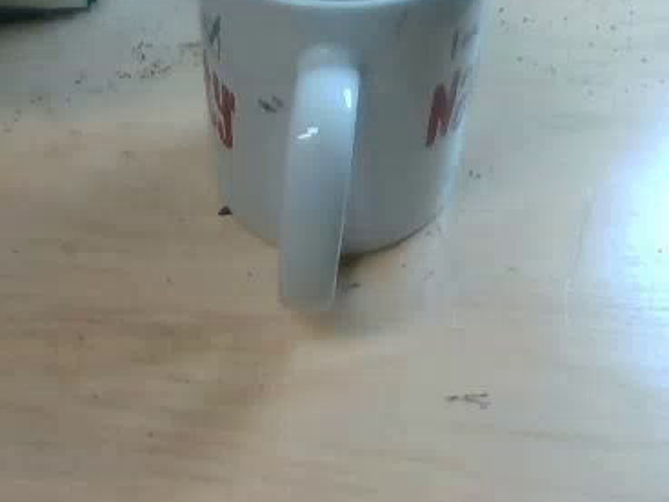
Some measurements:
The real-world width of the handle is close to 16 millimetres.
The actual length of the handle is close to 72 millimetres.
